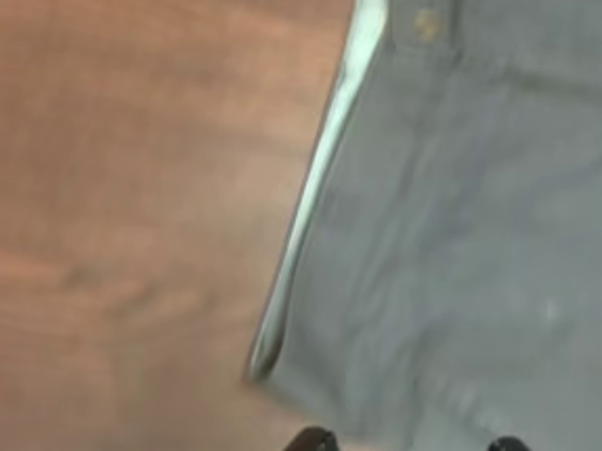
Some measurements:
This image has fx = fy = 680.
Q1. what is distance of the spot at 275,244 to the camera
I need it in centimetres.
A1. 38.4 cm

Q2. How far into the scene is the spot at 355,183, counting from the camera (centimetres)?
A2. 38.9 cm

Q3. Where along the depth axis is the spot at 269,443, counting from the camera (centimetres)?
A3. 37.4 cm

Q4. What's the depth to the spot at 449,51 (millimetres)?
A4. 398 mm

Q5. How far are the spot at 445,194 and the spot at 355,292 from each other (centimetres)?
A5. 7.7 cm

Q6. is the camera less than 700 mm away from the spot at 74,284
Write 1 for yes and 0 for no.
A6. 1

